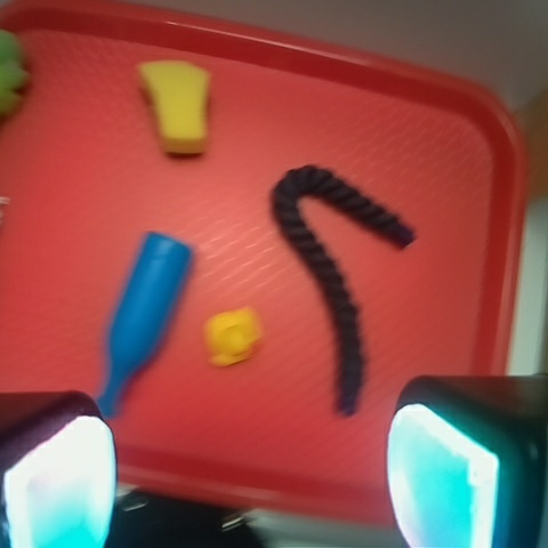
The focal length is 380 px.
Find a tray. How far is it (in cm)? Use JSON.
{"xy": [247, 434], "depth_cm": 24.3}
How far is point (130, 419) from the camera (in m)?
0.239
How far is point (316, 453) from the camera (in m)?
0.243
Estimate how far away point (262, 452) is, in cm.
24.2
